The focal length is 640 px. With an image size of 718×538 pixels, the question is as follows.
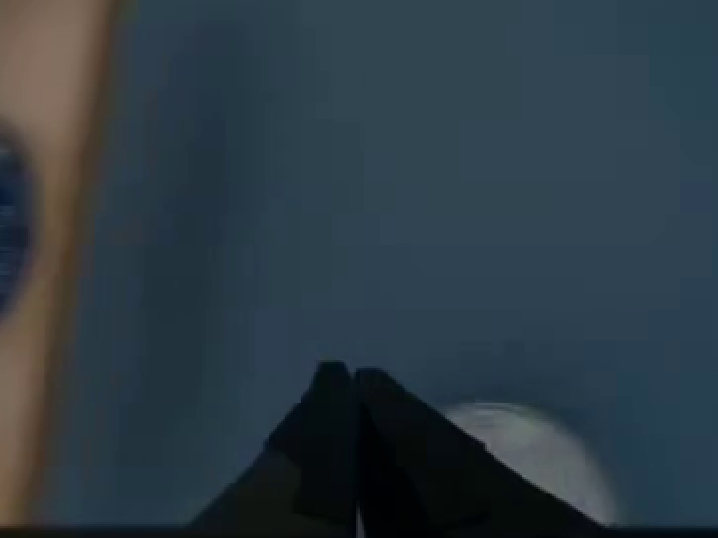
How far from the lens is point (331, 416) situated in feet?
0.276

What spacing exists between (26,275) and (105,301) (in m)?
0.173

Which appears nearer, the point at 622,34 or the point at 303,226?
the point at 622,34

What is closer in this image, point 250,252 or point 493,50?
point 493,50

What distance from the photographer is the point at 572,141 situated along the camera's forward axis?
289mm

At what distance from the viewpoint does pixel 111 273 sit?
0.358 metres

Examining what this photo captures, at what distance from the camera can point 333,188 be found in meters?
0.321

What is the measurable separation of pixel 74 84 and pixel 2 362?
0.090 m

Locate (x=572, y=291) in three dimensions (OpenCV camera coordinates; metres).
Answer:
(0.091, 0.010, 0.283)

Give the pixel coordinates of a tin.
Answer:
(537, 467)

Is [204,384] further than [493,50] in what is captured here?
Yes

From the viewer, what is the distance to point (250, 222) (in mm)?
333

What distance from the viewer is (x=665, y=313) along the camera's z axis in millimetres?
271

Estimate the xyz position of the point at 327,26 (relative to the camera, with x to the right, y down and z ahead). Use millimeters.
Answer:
(-17, -124, 331)

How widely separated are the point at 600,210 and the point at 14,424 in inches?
9.48

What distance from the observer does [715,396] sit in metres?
0.263

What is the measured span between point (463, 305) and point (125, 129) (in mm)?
218

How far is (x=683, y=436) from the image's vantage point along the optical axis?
0.869 feet
